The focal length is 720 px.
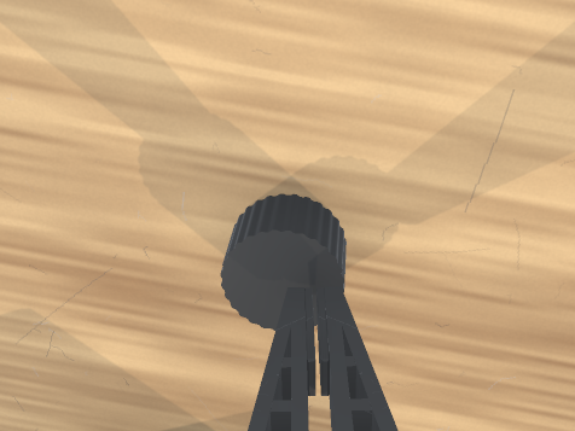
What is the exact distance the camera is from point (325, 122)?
17.2 cm

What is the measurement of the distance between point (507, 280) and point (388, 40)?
7.2cm

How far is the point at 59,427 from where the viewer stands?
0.770ft

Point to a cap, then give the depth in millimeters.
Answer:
[282,256], 171 millimeters

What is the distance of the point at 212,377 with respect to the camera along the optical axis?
217 mm

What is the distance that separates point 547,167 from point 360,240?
0.161 ft

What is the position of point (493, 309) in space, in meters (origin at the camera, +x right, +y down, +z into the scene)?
(0.056, 0.026, 0.195)

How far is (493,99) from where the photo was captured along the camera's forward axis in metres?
0.165

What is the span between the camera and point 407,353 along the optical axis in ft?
0.673

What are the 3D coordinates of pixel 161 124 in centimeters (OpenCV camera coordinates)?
(-3.1, -2.2, 17.6)

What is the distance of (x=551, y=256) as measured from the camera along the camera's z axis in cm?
18.5

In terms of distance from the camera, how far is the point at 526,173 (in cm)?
17.4

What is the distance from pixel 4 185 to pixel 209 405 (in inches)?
3.55

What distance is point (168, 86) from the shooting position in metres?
0.171
